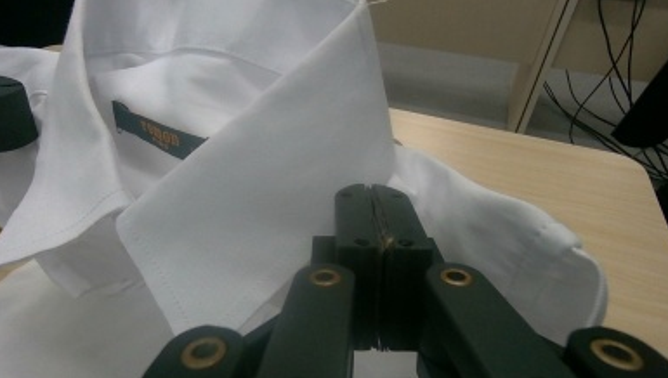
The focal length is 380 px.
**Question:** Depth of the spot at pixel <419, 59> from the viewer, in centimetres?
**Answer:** 226.0 centimetres

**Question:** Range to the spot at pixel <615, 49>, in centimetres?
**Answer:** 126.0 centimetres

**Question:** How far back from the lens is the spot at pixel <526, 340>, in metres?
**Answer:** 0.052 metres

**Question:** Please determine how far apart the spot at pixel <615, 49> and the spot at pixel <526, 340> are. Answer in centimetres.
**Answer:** 159.3 centimetres

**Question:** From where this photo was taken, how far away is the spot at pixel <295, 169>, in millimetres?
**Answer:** 98 millimetres

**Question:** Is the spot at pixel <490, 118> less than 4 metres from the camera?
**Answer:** Yep

